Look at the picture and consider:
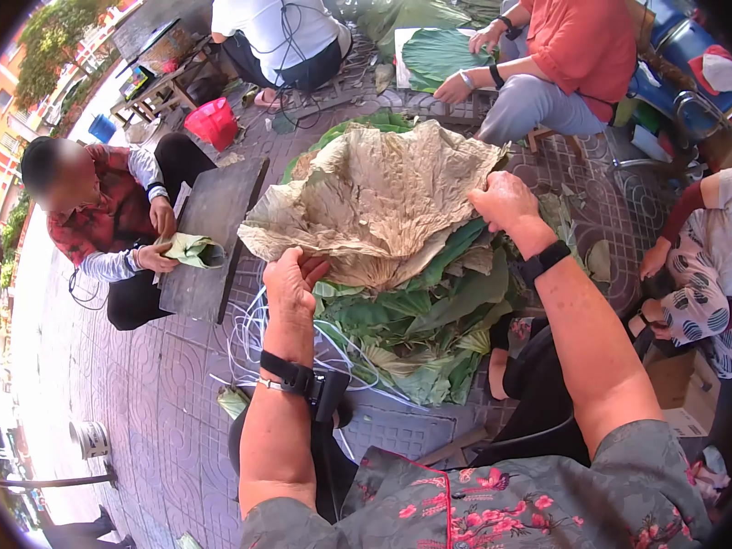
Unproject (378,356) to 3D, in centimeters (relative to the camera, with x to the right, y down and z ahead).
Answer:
(3.4, 22.7, 75.8)

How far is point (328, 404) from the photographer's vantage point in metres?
0.32

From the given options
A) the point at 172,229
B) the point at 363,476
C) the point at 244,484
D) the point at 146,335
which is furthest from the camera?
the point at 146,335

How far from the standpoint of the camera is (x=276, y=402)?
284 mm

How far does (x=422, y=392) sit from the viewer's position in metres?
0.74

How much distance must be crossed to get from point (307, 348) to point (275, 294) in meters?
0.08

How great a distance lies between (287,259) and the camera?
362 mm

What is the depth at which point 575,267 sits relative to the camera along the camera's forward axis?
0.24m

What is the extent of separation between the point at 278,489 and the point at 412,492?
0.493 ft

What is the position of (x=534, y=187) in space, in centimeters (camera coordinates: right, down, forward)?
(59.6, -31.1, 83.3)

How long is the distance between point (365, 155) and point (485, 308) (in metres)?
0.53

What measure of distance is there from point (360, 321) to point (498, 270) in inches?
11.72

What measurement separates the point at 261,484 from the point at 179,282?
610 millimetres

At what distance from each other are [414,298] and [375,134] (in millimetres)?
286

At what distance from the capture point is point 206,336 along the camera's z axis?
967 mm

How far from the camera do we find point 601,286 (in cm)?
71.1

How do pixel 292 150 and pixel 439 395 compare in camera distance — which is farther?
pixel 292 150

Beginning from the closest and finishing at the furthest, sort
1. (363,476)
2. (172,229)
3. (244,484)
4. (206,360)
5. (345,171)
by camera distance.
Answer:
(244,484) → (363,476) → (345,171) → (172,229) → (206,360)

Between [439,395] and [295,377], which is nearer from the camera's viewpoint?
[295,377]

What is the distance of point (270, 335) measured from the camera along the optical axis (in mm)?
316

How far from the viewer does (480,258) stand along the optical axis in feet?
1.42

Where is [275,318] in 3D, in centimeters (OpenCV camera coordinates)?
(-10.8, 5.2, 32.0)

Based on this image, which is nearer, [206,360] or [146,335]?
[206,360]
